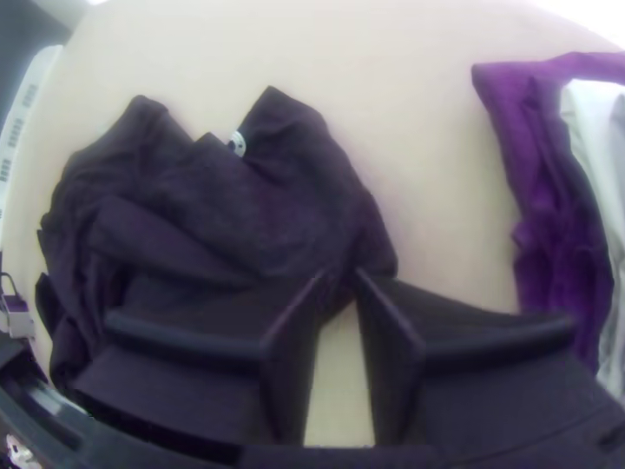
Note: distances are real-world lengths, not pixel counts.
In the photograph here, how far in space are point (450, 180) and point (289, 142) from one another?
0.12 meters

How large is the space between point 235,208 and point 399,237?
0.12m

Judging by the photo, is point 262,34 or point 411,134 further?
point 262,34

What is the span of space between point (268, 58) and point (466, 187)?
20.9 centimetres

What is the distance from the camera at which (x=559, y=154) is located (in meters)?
0.12

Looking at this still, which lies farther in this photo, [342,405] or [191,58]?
[191,58]

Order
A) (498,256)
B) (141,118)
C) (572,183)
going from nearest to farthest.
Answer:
1. (572,183)
2. (498,256)
3. (141,118)

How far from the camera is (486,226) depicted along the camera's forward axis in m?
0.18

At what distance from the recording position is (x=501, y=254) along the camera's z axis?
0.592ft

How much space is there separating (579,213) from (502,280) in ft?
0.25

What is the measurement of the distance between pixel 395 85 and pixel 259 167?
125 mm

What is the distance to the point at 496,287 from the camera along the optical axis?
180mm

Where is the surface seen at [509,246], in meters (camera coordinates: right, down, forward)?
(0.138, 0.012, 0.179)

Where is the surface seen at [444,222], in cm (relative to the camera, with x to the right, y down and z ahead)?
(9.2, -0.7, 19.4)

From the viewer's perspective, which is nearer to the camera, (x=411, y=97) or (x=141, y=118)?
(x=411, y=97)

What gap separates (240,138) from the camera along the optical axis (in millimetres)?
218

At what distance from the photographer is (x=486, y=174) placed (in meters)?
0.19

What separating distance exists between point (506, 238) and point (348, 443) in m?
0.20

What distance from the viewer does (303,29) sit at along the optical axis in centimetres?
23.7

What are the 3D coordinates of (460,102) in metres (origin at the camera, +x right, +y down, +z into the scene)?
(0.114, -0.101, 0.195)

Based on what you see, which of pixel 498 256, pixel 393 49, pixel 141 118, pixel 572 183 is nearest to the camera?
pixel 572 183

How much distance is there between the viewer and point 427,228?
7.76 inches

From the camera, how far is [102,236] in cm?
23.5
